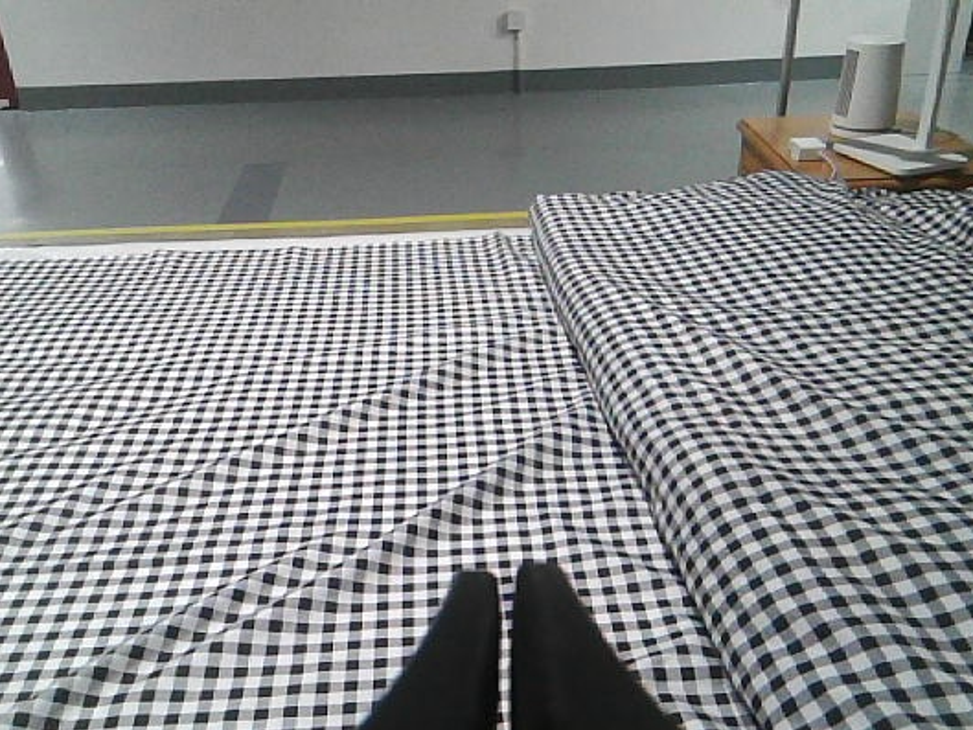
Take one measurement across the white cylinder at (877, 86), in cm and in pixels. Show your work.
Actual size ≈ 11.5 cm
Edge pixels: (841, 81), (897, 89)
Size in the image = √((897 - 841)² + (89 - 81)²) = 57 px
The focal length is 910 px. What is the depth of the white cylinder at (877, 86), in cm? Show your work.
Depth = focal length × actual size / size in the image = 910 × 11.5 / 57 = 183.6 cm
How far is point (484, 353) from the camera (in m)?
1.134
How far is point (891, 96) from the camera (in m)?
1.912
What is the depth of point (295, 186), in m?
3.600
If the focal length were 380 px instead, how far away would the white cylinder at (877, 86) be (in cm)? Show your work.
Depth = focal length × actual size / size in the image = 380 × 11.5 / 57 = 76.7 cm
